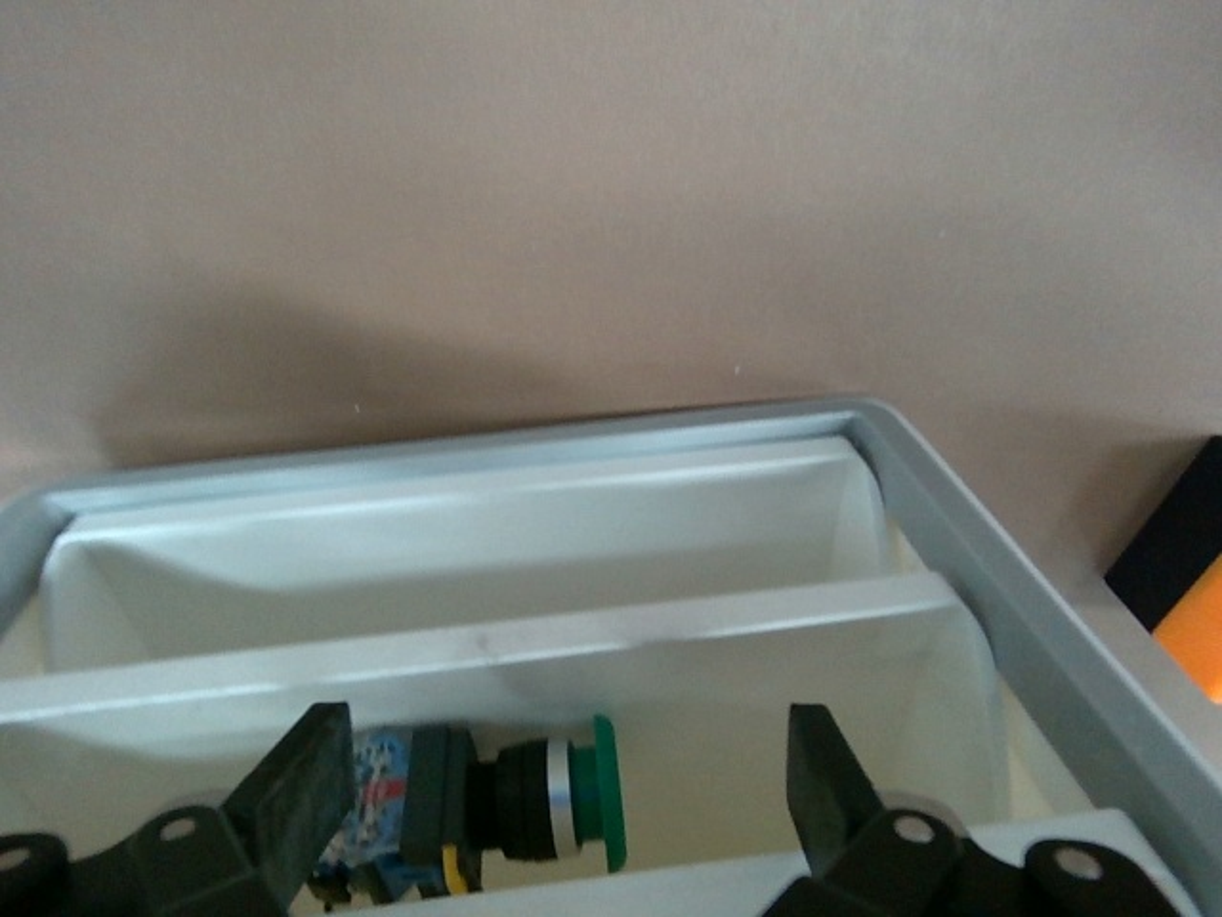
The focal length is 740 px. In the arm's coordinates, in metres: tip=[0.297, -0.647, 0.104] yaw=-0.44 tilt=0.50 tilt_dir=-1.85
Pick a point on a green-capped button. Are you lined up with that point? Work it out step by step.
Green-capped button: pixel (554, 803)
Where the gripper would land: (567, 674)
Gap right in the image ≈ -0.005 m
Gap up in the image ≈ -0.023 m
Image right, in the arm's axes = (cos(yaw), sin(yaw)) = (cos(-0.44), sin(-0.44)) = (0.905, -0.426)
Image up, in the arm's axes = (-sin(yaw), cos(yaw)) = (0.426, 0.905)
Move = gap right × image right + gap up × image up = -0.005 × (0.905, -0.426) + (-0.023) × (0.426, 0.905) = (-0.014, -0.019) m
Goal = tip + move = (0.297, -0.647) + (-0.014, -0.019) = (0.283, -0.666) m
Length of the move = √((-0.014)² + (-0.019)²) = 0.024 m
Lined up (within 0.02 m)? 0.024 ≥ 0.02, so no
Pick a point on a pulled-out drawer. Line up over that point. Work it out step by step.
Pulled-out drawer: pixel (478, 459)
Where the gripper would land: (567, 674)
Gap right in the image ≈ -0.025 m
Gap up in the image ≈ 0.017 m
Image right, in the arm's axes = (cos(yaw), sin(yaw)) = (cos(-0.44), sin(-0.44)) = (0.905, -0.426)
Image up, in the arm's axes = (-sin(yaw), cos(yaw)) = (0.426, 0.905)
Move = gap right × image right + gap up × image up = -0.025 × (0.905, -0.426) + 0.017 × (0.426, 0.905) = (-0.015, 0.026) m
Goal = tip + move = (0.297, -0.647) + (-0.015, 0.026) = (0.282, -0.621) m
Length of the move = √((-0.015)² + 0.026²) = 0.030 m
Lined up already (within 0.02 m)? 0.030 ≥ 0.02, so no
